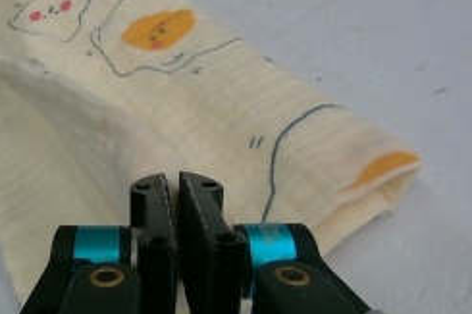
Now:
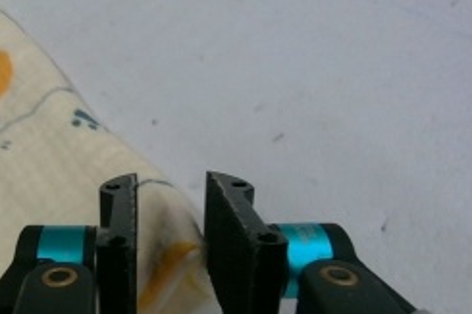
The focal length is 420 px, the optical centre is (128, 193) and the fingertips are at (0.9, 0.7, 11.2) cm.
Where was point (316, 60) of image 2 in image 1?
out of view
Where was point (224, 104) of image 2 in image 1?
[385, 66]
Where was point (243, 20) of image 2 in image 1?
[397, 1]
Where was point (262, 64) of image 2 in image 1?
[419, 35]
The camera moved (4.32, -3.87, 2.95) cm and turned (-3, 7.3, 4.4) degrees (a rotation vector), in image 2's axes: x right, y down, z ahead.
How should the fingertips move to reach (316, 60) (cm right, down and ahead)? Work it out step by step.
In image 1: out of view, so can't triangulate
Depth by eye ≈ 15.4 cm
Right of the camera = (x − centre x) × depth / focal length = (316 − 128) × 15.4 / 420 = 6.9 cm
Down from the camera = (y − centre y) × depth / focal length = (60 − 193) × 15.4 / 420 = -4.9 cm
From the fingertips = (right, down, depth) − fingertips = (6.9, -4.9, 15.4) − (0.9, 0.7, 11.2) = (6.0, -5.6, 4.2) cm
Between the fingers? no
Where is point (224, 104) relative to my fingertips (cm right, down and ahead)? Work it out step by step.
In image 1: (385, 66)
Lens distortion: small
With the camera's turn undone = (385, 66) rotated by (3, -7.3, -4.4) degrees = (310, 34)
Disparity in x = 310 − 224 = 86 px
Pixels from centre = 310 − 128 = 182 px
Depth = (focal length × move right − pixels from centre × move ahead) / disparity = (420 × 4.32 − 182 × 2.95) / 86 = (1814.4 − 536.9) / 86 = 1277.5 / 86 = 14.9 cm
Right of the camera = (x − centre x) × depth / focal length = (224 − 128) × 14.9 / 420 = 3.4 cm
Down from the camera = (y − centre y) × depth / focal length = (104 − 193) × 14.9 / 420 = -3.2 cm
From the fingertips = (right, down, depth) − fingertips = (3.4, -3.2, 14.9) − (0.9, 0.7, 11.2) = (2.5, -3.9, 3.7) cm
Between the fingers? no
